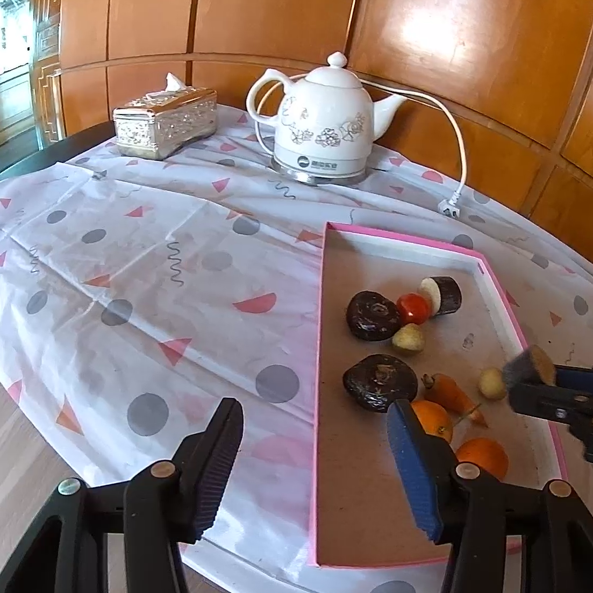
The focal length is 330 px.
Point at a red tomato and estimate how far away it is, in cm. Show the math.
Location: (413, 306)
Opposite edges: (409, 293), (420, 324)
Apparent size = √((420 − 409)² + (324 − 293)²) = 33 px
Actual size ≈ 2.8 cm
Depth = focal length × actual size / apparent size = 330 × 2.8 / 33 = 28.0 cm
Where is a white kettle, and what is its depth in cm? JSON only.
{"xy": [326, 124], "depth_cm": 39.0}
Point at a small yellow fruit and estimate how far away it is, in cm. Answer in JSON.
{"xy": [491, 384], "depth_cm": 23.3}
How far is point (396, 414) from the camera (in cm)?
10.9
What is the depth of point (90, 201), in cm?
36.4
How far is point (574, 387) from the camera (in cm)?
16.1
